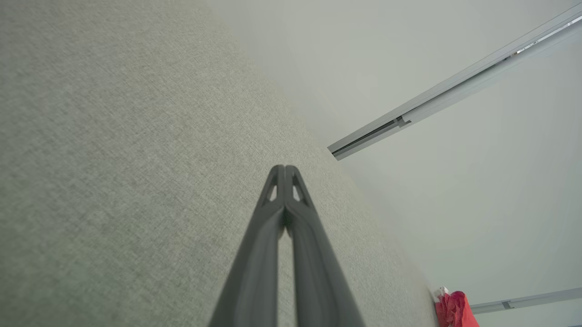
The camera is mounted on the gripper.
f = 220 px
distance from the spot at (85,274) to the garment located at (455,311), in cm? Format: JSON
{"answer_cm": 61.2}

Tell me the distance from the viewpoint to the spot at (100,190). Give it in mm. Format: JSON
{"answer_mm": 122}

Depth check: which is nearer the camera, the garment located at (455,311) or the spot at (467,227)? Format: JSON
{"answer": "garment located at (455,311)"}

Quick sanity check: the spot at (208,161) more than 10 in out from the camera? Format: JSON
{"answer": false}

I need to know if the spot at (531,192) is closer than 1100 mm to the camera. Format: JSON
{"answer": true}

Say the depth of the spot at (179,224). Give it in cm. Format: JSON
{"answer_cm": 14.5}

